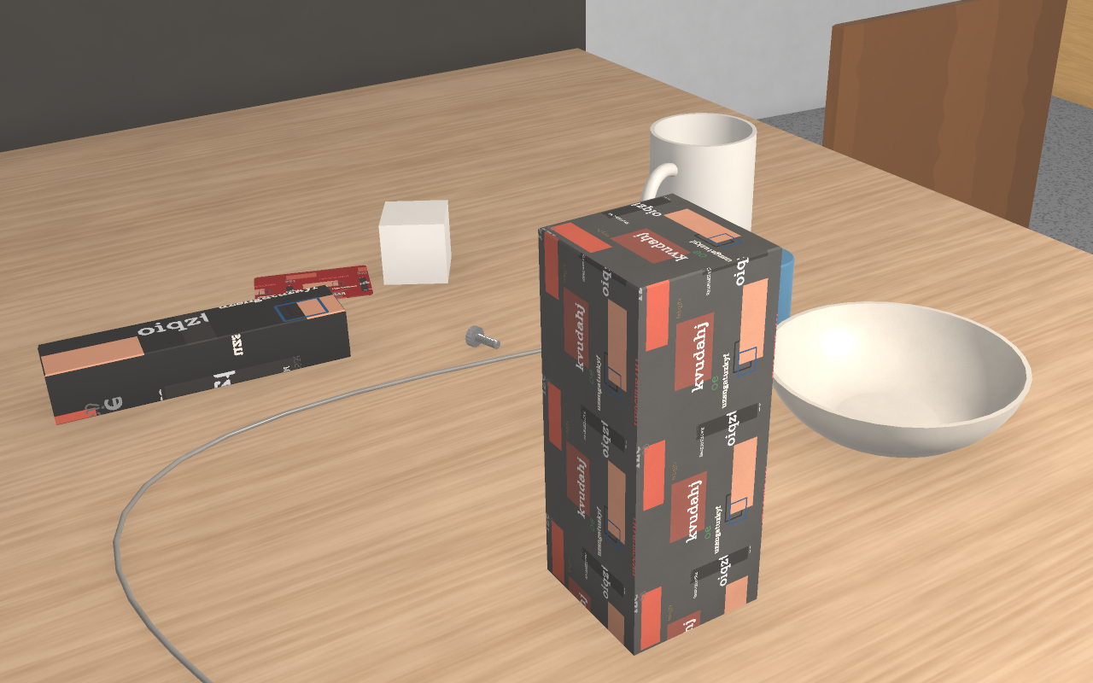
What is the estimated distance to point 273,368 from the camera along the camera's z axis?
819 mm

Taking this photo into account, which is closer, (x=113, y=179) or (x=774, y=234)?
(x=774, y=234)

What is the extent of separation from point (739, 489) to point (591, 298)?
0.120 meters

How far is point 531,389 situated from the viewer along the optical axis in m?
0.797

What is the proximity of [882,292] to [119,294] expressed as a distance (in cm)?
56.6

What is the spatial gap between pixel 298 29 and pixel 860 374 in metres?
0.803

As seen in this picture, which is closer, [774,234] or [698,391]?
[698,391]

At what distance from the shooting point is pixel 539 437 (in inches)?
29.41

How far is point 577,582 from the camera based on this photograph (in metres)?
0.608

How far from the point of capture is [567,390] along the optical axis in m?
0.564

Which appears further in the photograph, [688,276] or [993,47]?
[993,47]

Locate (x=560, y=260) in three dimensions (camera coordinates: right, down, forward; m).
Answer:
(0.006, -0.035, 0.537)

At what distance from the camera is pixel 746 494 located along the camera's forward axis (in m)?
0.575

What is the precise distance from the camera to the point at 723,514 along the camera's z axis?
572 mm

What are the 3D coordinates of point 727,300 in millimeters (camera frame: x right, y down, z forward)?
(75, -17, 518)

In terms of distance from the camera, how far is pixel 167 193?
1.122 meters

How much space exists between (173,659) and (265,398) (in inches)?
9.45
